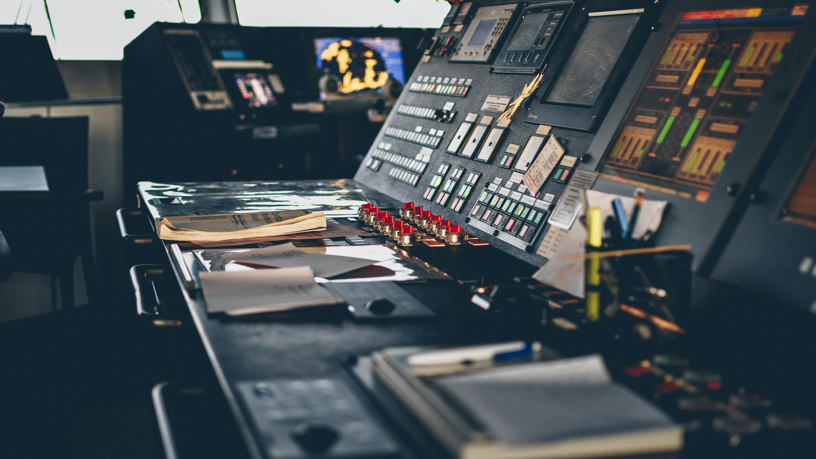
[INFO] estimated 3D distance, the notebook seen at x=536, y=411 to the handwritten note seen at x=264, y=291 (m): 0.48
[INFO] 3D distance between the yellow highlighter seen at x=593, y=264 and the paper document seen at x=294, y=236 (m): 0.61
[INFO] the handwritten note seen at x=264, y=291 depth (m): 1.27
